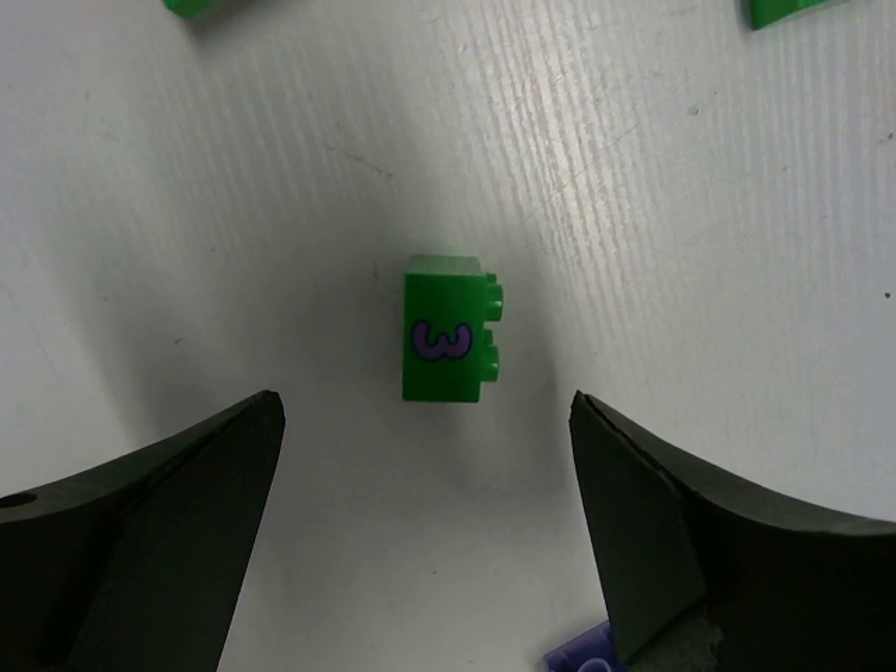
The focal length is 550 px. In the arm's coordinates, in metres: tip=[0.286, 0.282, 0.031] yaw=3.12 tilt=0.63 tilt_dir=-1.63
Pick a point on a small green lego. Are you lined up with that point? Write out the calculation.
Small green lego: pixel (452, 297)
Going straight down, the gripper lands at: (426, 384)
Offset right in the image ≈ 0.007 m
Offset up in the image ≈ 0.032 m
Image right, in the arm's axes = (cos(yaw), sin(yaw)) = (cos(3.12), sin(3.12)) = (-1.000, 0.022)
Image up, in the arm's axes = (-sin(yaw), cos(yaw)) = (-0.022, -1.000)
Move = offset right × image right + offset up × image up = 0.007 × (-1.000, 0.022) + 0.032 × (-0.022, -1.000) = (-0.008, -0.032) m
Target = tip + move = (0.286, 0.282) + (-0.008, -0.032) = (0.278, 0.250) m
Length of the move = √((-0.008)² + (-0.032)²) = 0.033 m
Lined up (within 0.02 m)? 0.033 ≥ 0.02, so no
